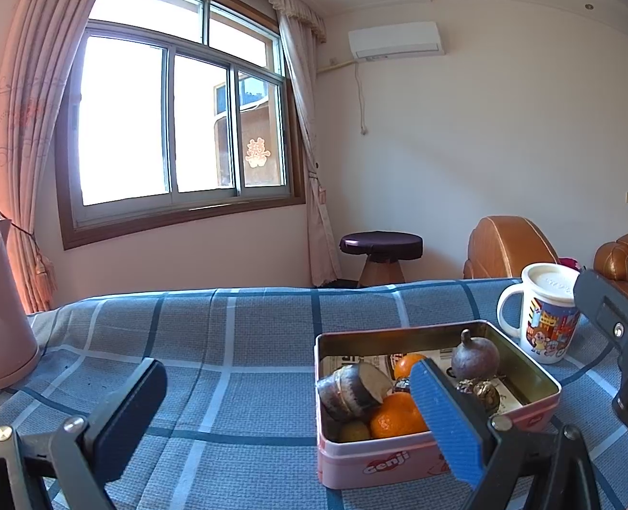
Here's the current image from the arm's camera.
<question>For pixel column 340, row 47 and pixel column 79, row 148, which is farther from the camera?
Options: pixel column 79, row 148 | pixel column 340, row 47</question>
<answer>pixel column 340, row 47</answer>
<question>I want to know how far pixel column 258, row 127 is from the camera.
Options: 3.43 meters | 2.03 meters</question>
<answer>2.03 meters</answer>
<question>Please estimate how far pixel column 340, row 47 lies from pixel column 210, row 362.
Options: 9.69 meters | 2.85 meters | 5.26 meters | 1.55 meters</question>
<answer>2.85 meters</answer>
